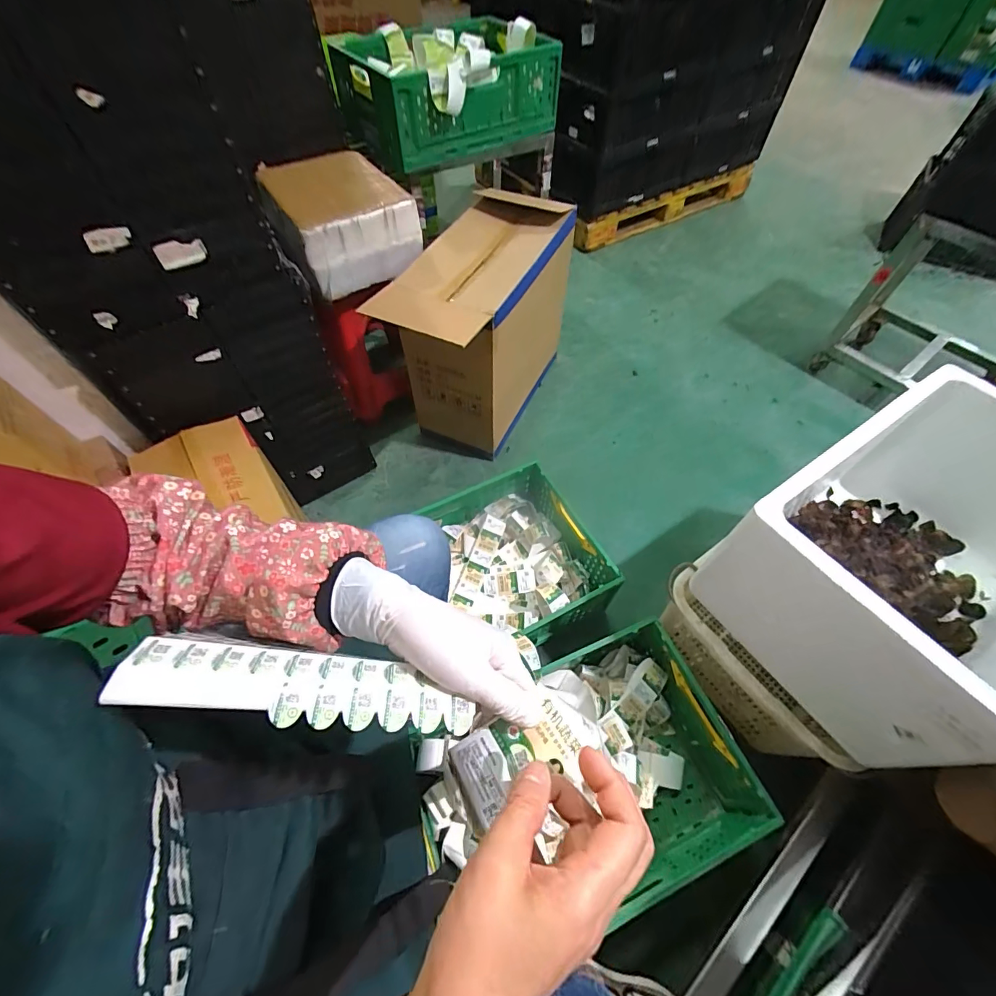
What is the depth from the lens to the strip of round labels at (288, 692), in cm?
26.3
